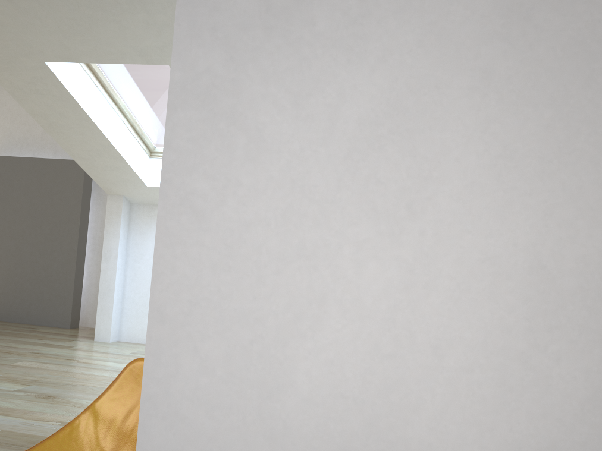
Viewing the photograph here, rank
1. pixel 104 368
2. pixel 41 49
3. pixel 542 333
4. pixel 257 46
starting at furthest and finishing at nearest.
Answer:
pixel 104 368 → pixel 41 49 → pixel 257 46 → pixel 542 333

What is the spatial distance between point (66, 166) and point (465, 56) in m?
7.81

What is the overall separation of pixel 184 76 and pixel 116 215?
252 inches

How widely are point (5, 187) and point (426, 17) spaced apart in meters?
8.32

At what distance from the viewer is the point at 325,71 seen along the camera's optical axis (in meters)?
0.28

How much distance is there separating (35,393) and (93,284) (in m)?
3.84

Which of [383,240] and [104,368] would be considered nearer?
[383,240]

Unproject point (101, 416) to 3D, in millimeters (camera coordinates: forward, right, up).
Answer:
(1432, -540, -517)

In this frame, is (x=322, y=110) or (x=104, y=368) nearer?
(x=322, y=110)

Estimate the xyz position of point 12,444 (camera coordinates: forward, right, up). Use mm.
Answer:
(2707, -1463, -1117)

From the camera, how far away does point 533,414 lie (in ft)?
0.78

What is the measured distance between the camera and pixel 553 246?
0.24 m

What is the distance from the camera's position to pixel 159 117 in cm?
552

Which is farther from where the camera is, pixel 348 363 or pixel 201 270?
pixel 201 270

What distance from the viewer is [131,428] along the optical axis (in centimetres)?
141

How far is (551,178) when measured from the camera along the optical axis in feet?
0.81

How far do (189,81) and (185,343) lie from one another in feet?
0.46

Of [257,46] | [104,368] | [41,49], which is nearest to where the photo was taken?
[257,46]

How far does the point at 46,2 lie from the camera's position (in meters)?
3.86

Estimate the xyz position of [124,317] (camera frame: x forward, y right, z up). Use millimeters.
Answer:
(6372, -2094, -1103)

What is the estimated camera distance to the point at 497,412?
0.24 meters

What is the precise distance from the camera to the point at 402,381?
252 mm

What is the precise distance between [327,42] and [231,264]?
12 centimetres
